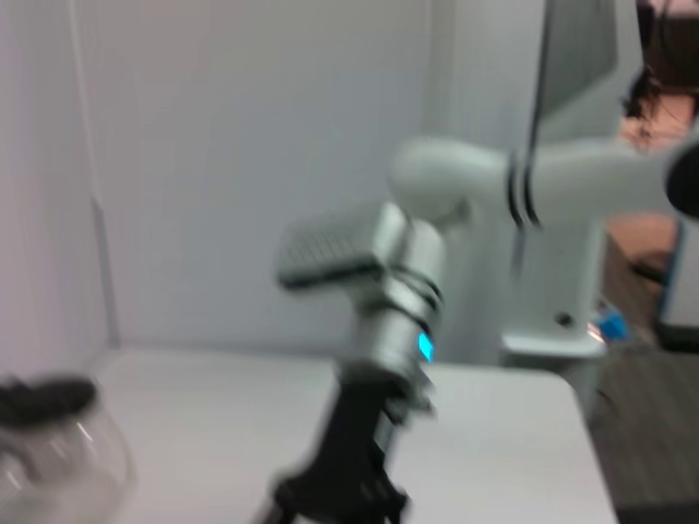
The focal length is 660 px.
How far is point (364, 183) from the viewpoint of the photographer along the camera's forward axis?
0.77 meters

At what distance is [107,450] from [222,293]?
26.7 centimetres

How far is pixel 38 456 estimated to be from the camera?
53.2 centimetres

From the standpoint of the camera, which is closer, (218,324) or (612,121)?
(218,324)

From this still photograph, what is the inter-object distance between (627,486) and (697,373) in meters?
0.66

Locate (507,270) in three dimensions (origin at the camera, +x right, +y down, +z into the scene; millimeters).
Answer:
(230, 6, 931)

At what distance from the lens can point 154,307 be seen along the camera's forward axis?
2.768ft

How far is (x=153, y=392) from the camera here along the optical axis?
73.9 centimetres

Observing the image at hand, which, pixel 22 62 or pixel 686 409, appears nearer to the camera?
pixel 22 62

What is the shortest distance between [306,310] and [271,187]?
164mm

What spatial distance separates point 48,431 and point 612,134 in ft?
4.44

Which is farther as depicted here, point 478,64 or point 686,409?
point 686,409

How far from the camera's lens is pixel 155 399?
2.386 ft

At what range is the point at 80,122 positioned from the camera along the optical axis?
2.504 ft

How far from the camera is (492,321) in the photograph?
93.6 cm

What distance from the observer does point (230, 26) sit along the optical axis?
0.71 meters

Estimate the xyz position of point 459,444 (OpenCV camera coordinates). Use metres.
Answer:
(0.116, 0.177, 0.661)

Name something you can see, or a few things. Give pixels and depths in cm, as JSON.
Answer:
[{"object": "flask", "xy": [55, 460], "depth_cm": 53.9}]
